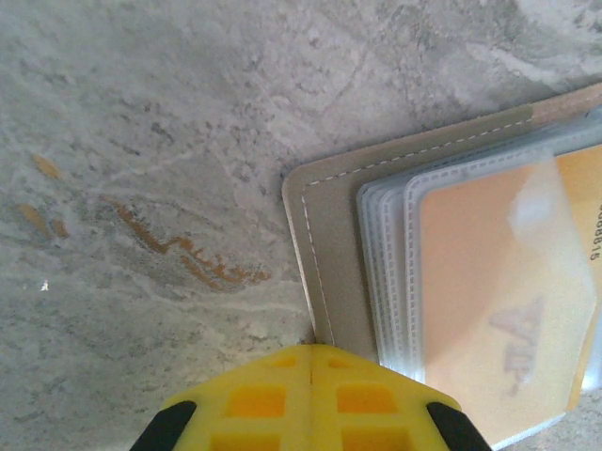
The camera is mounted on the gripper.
What's the camera depth reading for the surface at (110, 387)? 0.079 meters
From this vantage point, how far off is the card holder near (329, 255)? 0.081 meters
How much distance separates the camera from the surface at (144, 90)? 0.062 meters
Please report the distance between the lens and the orange credit card near (499, 311). 0.087 meters
What's the depth of the surface at (62, 365) in this frame? 0.074 meters
At what distance from the camera does the surface at (289, 395) appear? 0.066 meters
What's the camera depth reading for the surface at (73, 191)? 0.064 meters
